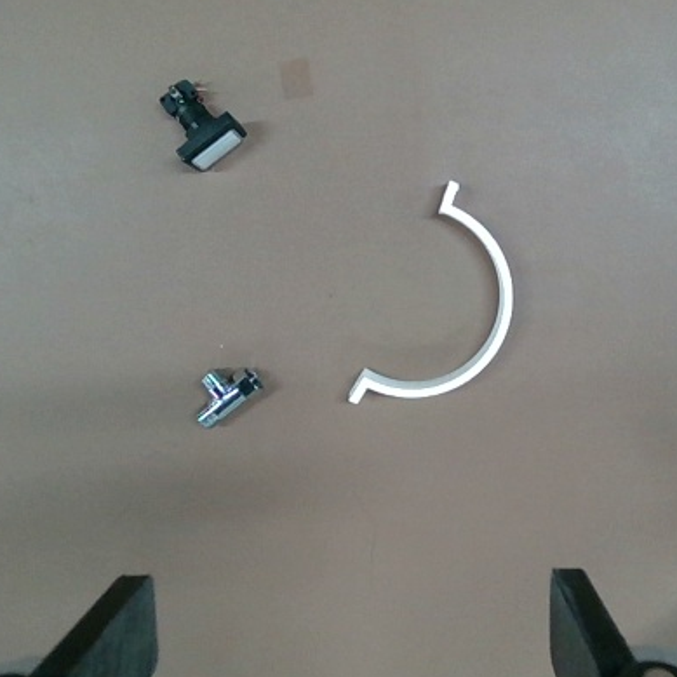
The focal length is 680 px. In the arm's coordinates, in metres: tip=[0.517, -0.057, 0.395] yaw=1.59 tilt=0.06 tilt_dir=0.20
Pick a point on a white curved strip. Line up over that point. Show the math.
White curved strip: pixel (371, 382)
Going straight down, the gripper lands at: (381, 338)
Gap right in the picture ~ -0.009 m
Gap up in the picture ~ -0.034 m
Picture right, in the arm's axes = (cos(yaw), sin(yaw)) = (cos(1.59), sin(1.59)) = (-0.019, 1.000)
Picture up, in the arm's axes = (-sin(yaw), cos(yaw)) = (-1.000, -0.019)
Move = gap right * picture right + gap up * picture up = -0.009 * (-0.019, 1.000) + (-0.034) * (-1.000, -0.019) = (0.034, -0.008) m
Goal = tip + move = (0.517, -0.057) + (0.034, -0.008) = (0.551, -0.065) m
Length of the move = sqrt(0.034**2 + (-0.008)**2) = 0.035 m
Already lined up (within 0.02 m)? 0.035 >= 0.02, so no
